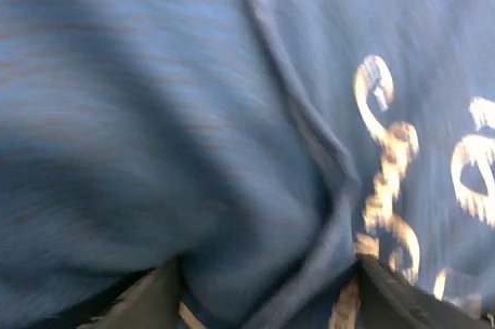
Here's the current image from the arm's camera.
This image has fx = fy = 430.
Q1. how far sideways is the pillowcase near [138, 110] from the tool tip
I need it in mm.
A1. left 26 millimeters

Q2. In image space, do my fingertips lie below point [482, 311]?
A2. no

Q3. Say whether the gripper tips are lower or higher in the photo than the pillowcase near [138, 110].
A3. lower

